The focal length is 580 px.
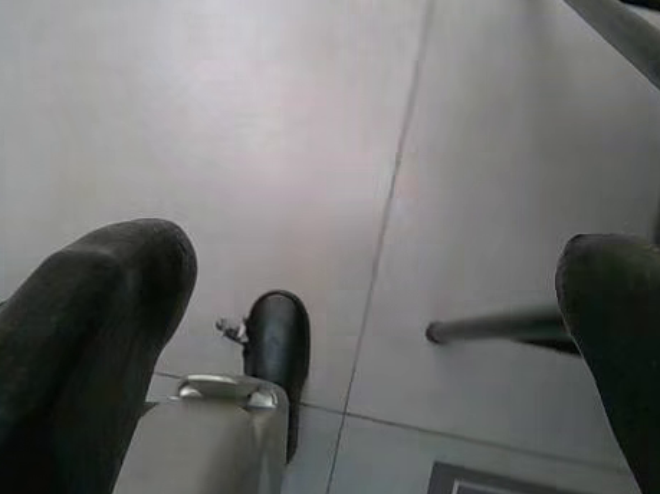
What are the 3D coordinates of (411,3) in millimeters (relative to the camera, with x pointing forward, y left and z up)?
(630, -91, 270)

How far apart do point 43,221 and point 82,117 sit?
4.91 inches

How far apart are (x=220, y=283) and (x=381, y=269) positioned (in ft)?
0.590

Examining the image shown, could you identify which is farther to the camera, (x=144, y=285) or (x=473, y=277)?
(x=473, y=277)

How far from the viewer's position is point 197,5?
629 mm

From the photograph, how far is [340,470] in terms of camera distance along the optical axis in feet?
2.203

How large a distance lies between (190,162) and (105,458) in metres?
0.589

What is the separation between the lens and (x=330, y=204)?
0.644 metres

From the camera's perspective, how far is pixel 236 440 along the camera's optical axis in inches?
10.70

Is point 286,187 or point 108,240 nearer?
point 108,240

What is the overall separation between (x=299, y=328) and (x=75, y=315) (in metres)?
0.576

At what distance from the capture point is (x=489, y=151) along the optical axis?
0.633 m

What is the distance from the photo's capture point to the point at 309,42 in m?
0.633

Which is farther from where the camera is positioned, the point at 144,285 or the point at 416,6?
the point at 416,6

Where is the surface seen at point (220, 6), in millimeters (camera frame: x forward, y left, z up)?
(629, 121, 266)

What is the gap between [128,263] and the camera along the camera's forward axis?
3.12 inches

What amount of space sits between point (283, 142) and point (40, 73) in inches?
11.14

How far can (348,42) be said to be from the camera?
63.4 cm

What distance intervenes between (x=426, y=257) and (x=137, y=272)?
58.2 cm

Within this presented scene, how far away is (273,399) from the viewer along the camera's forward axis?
388 millimetres

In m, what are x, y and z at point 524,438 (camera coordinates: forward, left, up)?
(0.663, -0.217, -0.214)
